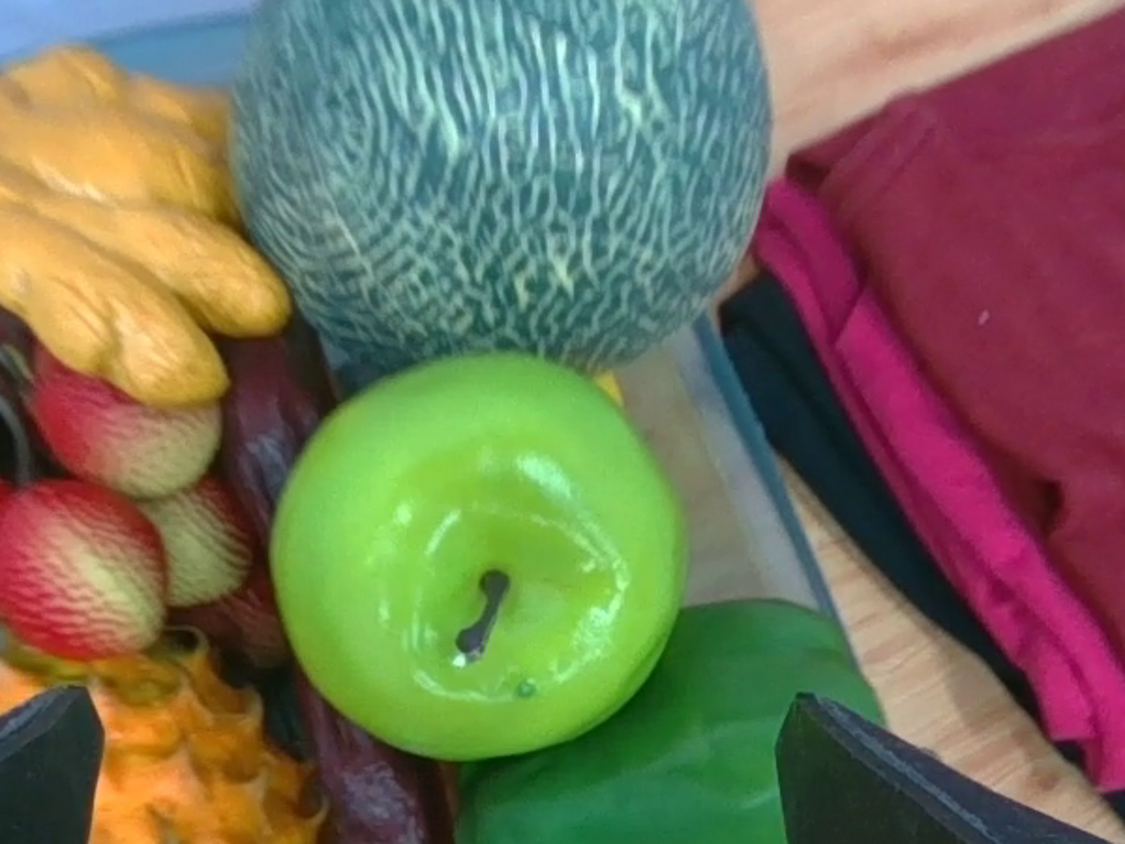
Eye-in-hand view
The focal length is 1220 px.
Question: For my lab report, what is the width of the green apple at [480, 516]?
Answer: roughly 7.6 centimeters

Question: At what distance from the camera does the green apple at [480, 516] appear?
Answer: I'd say 21.4 centimeters.

